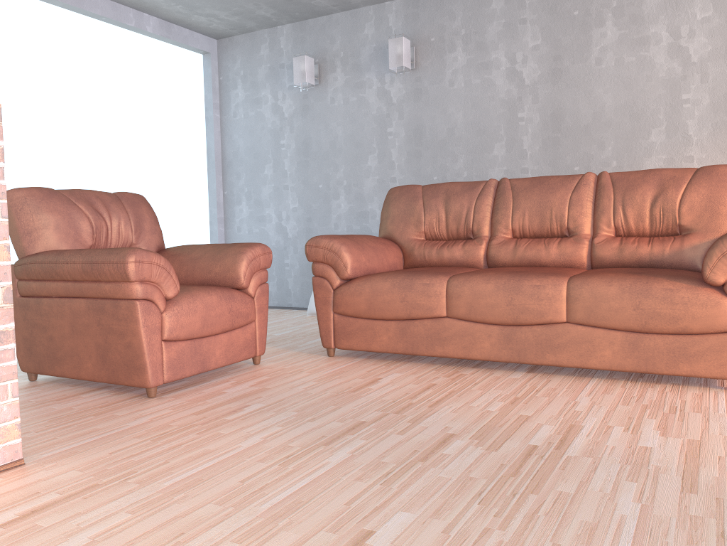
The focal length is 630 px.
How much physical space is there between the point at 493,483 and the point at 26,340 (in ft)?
7.45

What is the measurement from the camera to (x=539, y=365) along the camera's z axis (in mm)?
3043

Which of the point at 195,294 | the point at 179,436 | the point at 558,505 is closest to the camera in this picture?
the point at 558,505

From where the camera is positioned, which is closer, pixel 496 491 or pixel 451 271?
pixel 496 491

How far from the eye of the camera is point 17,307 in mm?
2870

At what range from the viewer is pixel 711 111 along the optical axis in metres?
3.94

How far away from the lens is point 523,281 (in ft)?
9.33

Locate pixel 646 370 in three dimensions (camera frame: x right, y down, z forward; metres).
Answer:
(1.17, 0.40, 2.61)

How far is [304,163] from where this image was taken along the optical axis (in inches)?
214

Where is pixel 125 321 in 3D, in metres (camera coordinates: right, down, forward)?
(-0.96, 0.20, 2.55)

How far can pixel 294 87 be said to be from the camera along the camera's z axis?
5434mm

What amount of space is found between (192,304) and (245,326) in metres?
0.41

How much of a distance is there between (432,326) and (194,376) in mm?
1169

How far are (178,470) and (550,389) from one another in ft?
5.01

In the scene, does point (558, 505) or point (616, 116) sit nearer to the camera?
point (558, 505)

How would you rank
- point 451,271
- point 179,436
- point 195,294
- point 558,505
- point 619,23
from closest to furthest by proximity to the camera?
point 558,505
point 179,436
point 195,294
point 451,271
point 619,23

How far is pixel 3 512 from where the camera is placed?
155 cm

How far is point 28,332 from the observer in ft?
9.41

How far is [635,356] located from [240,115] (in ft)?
13.9

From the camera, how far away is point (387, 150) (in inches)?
199

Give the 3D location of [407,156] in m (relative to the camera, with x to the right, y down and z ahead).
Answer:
(0.34, -0.92, 4.97)

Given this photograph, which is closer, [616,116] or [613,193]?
[613,193]

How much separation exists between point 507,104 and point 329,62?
159 cm
